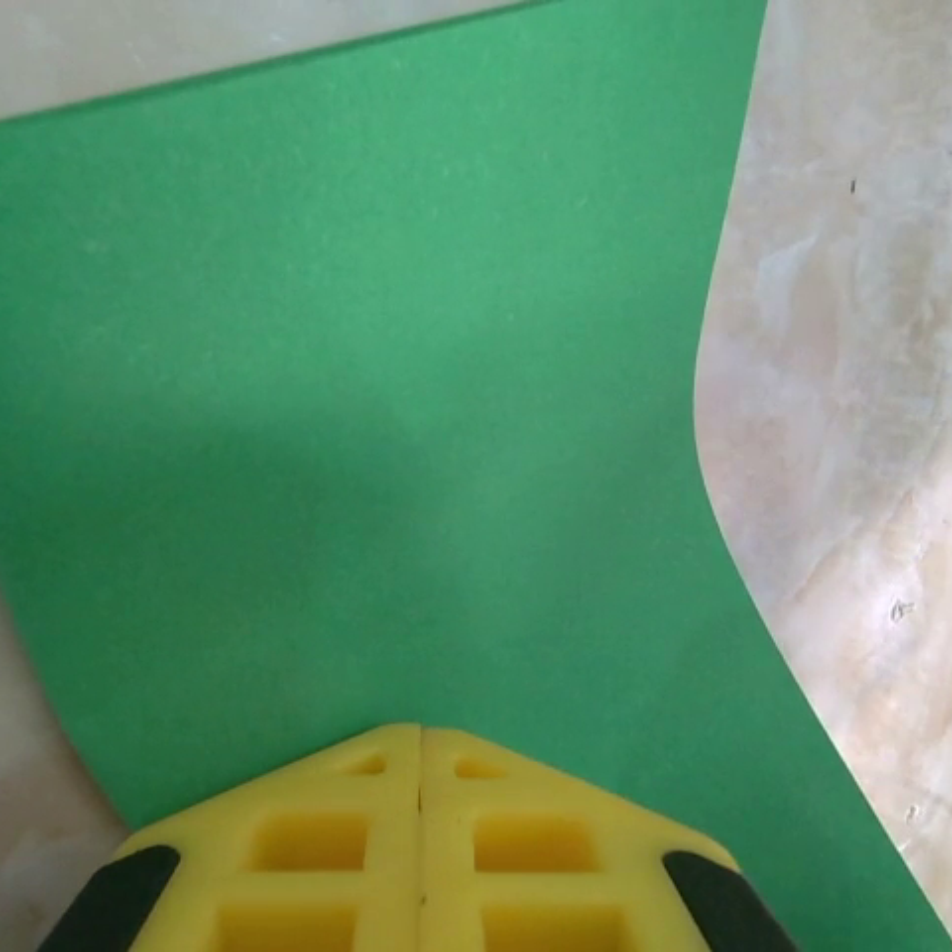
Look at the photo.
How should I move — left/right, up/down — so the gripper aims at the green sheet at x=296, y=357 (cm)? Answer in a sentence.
The offset is 1.3 cm left and 4.9 cm up.

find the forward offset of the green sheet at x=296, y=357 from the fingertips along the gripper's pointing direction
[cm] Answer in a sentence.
That'd be 0.6 cm.

